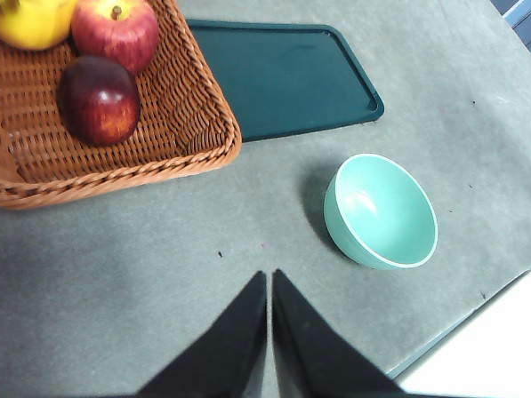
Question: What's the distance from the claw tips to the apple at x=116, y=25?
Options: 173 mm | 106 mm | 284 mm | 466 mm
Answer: 284 mm

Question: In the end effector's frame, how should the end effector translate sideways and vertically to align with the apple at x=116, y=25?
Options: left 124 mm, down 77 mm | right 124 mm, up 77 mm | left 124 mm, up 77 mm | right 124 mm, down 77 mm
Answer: left 124 mm, up 77 mm

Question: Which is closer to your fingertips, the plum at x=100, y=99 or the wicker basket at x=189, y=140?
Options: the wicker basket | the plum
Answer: the plum

